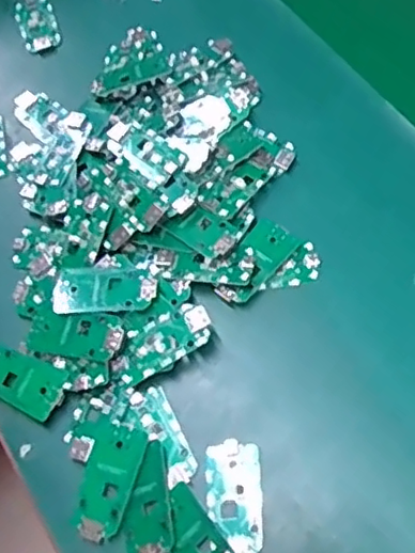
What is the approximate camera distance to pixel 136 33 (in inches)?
20.86

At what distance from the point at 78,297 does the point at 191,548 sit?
0.540 feet

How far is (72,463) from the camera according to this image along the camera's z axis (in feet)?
1.294

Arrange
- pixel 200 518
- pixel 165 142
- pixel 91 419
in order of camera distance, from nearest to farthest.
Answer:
pixel 200 518 < pixel 91 419 < pixel 165 142

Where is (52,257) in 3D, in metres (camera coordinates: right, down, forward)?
(-0.103, -0.013, 0.446)

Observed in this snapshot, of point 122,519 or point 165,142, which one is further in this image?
point 165,142

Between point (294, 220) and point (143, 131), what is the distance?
0.131 metres

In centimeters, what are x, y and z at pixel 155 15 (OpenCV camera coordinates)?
(-4.4, -22.6, 55.6)

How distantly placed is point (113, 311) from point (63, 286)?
0.040 m

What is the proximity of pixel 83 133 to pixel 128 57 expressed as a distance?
8.1 cm

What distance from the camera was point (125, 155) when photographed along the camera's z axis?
458 millimetres

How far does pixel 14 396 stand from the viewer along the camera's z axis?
1.357 ft

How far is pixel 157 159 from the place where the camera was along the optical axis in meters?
0.452

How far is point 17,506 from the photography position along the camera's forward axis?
0.964m

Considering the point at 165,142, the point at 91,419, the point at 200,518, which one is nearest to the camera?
the point at 200,518

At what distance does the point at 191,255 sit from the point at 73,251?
7.9 cm

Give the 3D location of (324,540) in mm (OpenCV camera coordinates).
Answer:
(65, 146, 357)

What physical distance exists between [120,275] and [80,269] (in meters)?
0.027

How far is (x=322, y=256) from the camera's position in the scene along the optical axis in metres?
0.426

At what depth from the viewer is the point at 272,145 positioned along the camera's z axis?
465 mm

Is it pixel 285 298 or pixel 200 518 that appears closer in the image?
pixel 200 518

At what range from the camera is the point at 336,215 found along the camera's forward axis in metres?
0.438

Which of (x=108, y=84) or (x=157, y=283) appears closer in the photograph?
(x=157, y=283)
